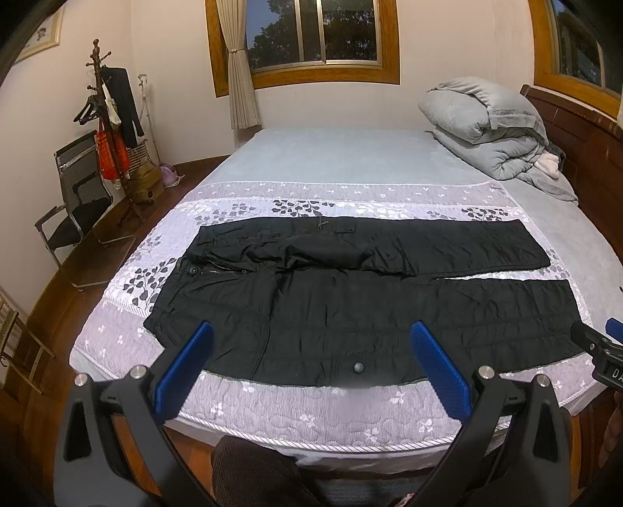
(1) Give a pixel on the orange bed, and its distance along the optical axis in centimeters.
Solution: not in the image
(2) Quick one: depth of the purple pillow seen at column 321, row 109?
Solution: purple pillow not visible
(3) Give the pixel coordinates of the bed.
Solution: column 351, row 164
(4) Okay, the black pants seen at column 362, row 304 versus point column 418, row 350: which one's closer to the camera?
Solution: point column 418, row 350
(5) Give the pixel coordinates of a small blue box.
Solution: not in view
